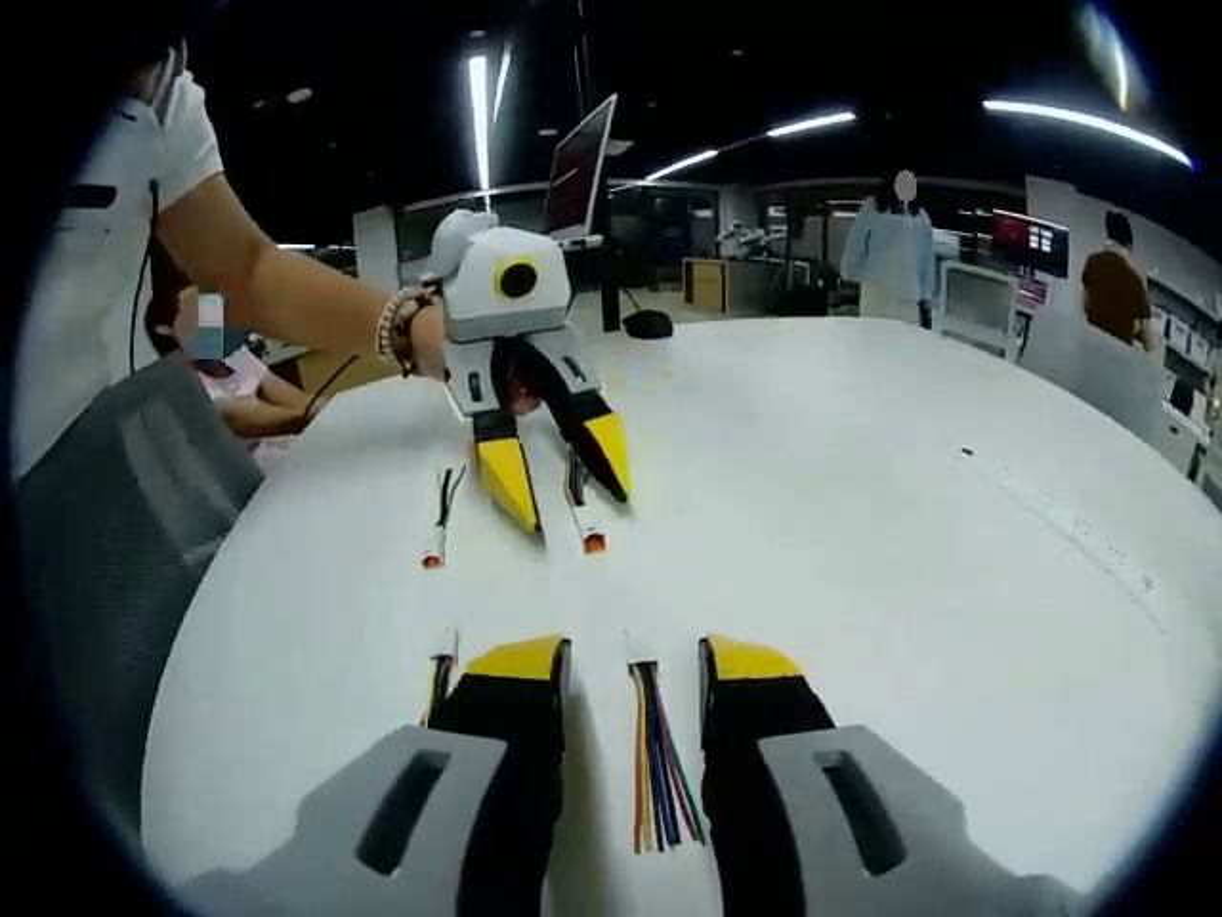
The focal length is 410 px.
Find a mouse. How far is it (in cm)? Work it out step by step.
Position in the image: (646, 323)
Edges: (623, 324), (673, 324)
Size in pixels = 673 - 623 = 50 px
Physical size ~ 7.5 cm
Distance = focal length * physical size / size in pixels = 410 * 7.5 / 50 = 61.5 cm
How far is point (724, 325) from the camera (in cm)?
64.0
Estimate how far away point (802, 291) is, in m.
4.270
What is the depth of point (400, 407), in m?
0.398
